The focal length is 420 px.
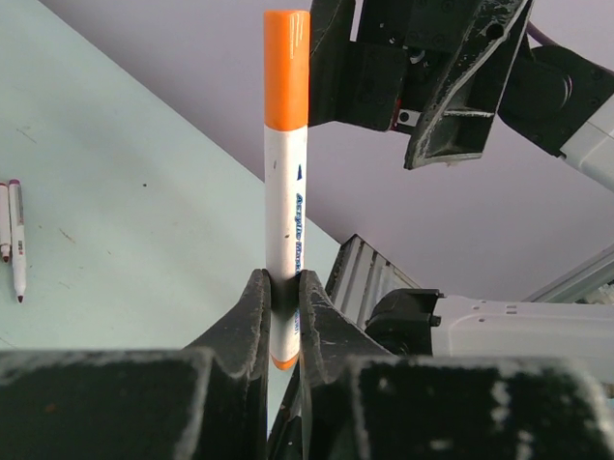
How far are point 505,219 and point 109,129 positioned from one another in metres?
0.598

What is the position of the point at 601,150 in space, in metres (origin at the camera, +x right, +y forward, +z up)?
(0.192, 0.274, 0.052)

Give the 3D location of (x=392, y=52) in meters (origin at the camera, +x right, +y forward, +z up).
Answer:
(0.050, 0.246, 0.105)

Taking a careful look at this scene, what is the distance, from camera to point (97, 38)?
0.682 m

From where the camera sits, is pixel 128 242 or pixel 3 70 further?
pixel 3 70

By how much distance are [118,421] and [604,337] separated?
386 millimetres

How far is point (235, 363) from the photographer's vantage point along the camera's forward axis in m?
0.071

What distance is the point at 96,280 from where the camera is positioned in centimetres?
38.0

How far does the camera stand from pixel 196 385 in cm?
3.7

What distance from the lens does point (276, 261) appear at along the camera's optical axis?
133 mm

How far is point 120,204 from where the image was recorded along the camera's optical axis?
1.503 ft

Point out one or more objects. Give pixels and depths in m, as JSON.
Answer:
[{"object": "upright orange marker", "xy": [284, 211], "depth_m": 0.126}]

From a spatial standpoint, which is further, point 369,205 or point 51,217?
point 369,205

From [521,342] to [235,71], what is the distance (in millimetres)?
550

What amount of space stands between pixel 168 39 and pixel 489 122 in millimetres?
592

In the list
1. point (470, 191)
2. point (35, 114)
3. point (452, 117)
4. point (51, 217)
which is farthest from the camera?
point (470, 191)

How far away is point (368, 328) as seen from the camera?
40.7 centimetres

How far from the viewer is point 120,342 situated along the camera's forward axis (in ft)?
1.171
